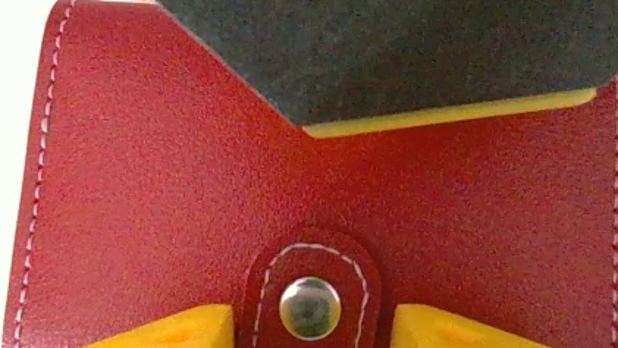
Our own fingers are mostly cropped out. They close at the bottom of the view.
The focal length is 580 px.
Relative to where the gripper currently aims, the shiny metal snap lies 0.1 cm to the left and 0.5 cm up.
